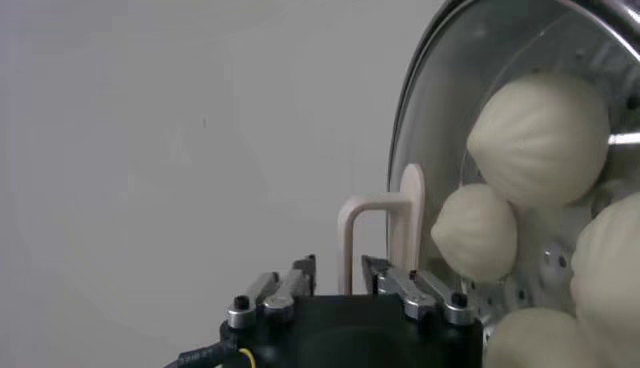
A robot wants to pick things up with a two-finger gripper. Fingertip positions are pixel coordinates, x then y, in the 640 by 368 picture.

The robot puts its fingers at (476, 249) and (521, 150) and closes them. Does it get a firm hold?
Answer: No

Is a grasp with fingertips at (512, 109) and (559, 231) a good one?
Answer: No

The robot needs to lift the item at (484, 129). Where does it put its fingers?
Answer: [[505, 205], [563, 68]]

